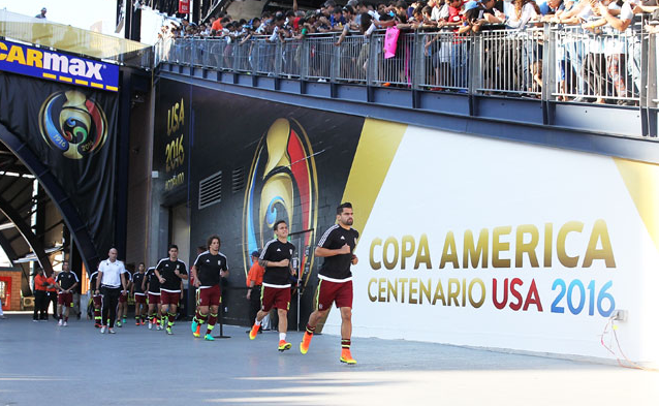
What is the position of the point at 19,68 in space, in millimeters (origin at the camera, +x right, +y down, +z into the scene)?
(-10825, -4683, 26408)

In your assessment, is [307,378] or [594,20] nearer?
[307,378]

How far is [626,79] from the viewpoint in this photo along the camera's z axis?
9265 mm

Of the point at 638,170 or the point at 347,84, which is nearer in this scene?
the point at 638,170

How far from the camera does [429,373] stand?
7.71 m

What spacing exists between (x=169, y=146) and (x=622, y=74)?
65.3ft

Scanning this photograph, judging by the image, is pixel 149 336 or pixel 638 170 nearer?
pixel 638 170

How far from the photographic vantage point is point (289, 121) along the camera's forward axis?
17.5 m

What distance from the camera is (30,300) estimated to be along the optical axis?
172ft

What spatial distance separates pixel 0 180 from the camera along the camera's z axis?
49407 mm

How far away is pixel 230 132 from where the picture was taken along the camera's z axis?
2133 centimetres

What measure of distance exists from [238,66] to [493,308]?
1165 centimetres

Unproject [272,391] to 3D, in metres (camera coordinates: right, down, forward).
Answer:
(-0.49, 1.60, 6.43)

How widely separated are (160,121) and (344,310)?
2061 cm

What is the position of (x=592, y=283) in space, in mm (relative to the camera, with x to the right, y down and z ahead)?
(3235, 992, 9280)

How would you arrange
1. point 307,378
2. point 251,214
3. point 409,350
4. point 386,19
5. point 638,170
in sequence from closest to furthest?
point 307,378, point 638,170, point 409,350, point 386,19, point 251,214

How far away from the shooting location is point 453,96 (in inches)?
474

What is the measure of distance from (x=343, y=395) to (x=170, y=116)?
71.9ft

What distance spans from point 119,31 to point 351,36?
1121 inches

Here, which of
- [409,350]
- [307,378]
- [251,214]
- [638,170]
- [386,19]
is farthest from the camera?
[251,214]

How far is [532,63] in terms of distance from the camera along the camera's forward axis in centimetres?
1065

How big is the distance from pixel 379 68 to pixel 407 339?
4.95m

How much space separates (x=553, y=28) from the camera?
33.7 feet
